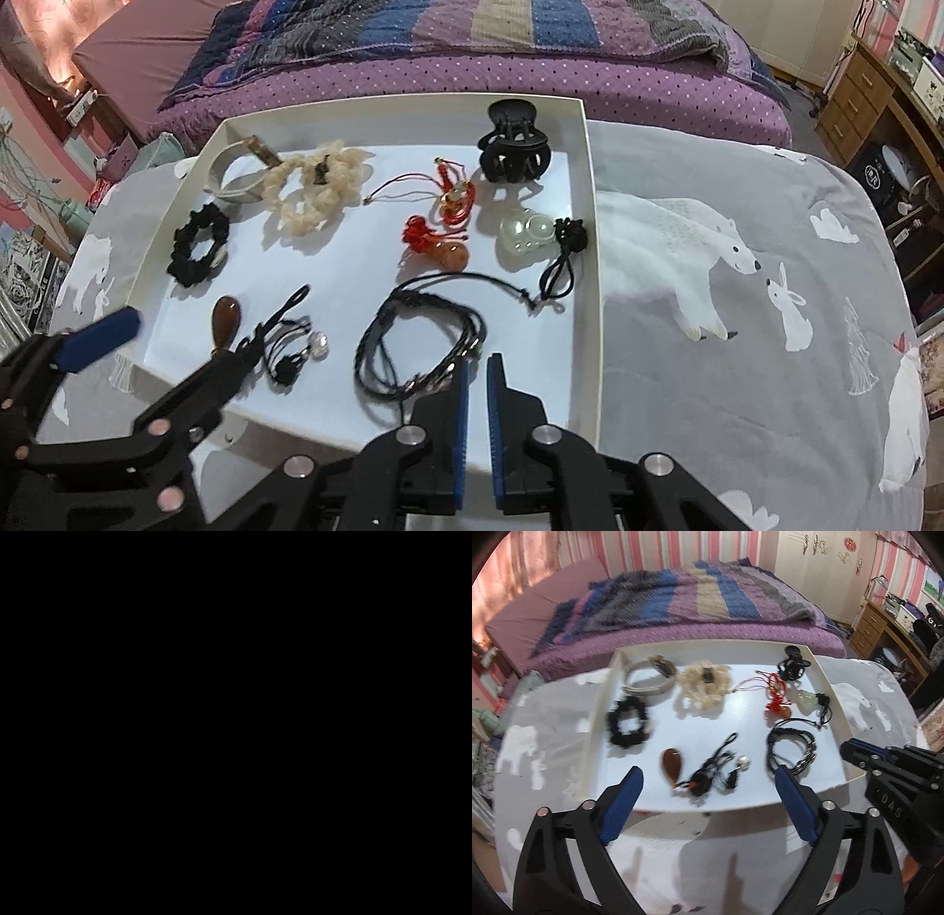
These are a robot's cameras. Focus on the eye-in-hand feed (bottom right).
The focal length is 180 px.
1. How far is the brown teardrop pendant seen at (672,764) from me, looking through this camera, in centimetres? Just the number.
18.7
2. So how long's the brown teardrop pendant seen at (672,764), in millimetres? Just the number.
40
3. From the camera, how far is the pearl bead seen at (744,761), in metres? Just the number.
0.198
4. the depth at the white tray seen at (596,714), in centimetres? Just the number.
19.4
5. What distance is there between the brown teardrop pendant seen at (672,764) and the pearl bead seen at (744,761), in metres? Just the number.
0.078
